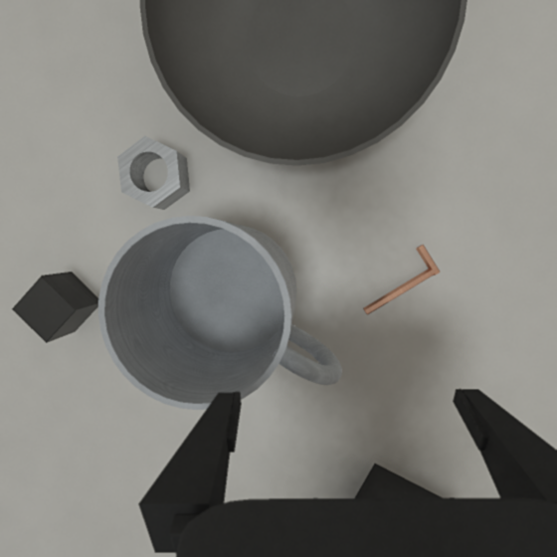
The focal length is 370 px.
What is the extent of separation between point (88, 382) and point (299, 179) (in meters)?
0.212

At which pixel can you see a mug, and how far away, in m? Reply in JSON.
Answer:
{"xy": [204, 312], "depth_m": 0.257}

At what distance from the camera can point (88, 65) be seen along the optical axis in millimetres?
250

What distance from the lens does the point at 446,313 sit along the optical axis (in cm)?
24.8

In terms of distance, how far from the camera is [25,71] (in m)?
0.254

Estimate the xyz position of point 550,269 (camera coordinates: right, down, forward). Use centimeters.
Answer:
(17.6, -0.6, 24.0)

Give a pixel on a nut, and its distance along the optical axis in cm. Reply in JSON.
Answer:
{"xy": [136, 169], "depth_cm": 24.3}

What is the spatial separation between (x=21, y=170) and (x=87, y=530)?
274 millimetres

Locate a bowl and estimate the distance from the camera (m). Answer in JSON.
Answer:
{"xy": [299, 70], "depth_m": 0.236}

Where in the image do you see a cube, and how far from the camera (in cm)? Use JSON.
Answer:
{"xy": [56, 305], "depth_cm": 23.6}

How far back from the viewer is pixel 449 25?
0.197 m

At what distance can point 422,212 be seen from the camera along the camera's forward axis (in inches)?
9.55

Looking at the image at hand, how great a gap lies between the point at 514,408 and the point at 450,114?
0.654 ft

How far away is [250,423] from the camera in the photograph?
26.7cm

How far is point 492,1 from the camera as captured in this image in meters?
0.227

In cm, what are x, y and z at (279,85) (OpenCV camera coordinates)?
(0.1, -12.4, 23.8)

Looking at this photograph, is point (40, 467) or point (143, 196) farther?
point (40, 467)

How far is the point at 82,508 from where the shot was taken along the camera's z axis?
284 millimetres

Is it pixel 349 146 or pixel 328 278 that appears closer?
pixel 349 146

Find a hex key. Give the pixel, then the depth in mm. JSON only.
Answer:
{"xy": [409, 283], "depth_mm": 243}

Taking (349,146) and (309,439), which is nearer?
(349,146)

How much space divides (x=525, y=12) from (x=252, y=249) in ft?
0.729
